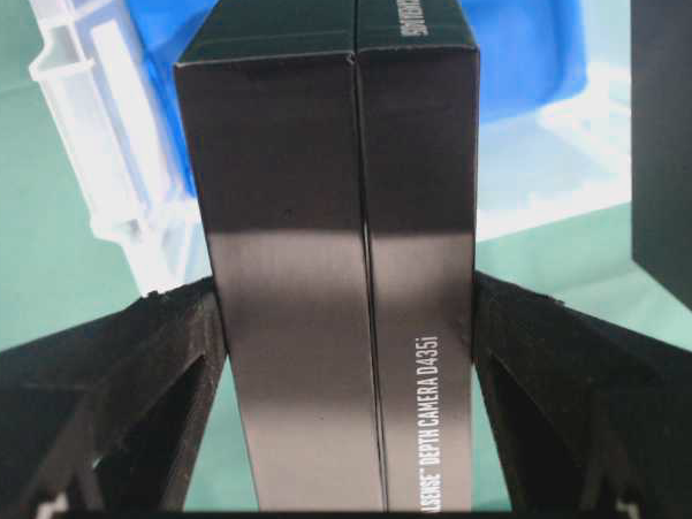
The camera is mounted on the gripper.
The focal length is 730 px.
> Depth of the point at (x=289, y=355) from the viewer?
0.155 m
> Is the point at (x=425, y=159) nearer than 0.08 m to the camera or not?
Nope
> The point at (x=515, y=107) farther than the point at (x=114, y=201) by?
0.169 m
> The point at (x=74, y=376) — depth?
0.098 m
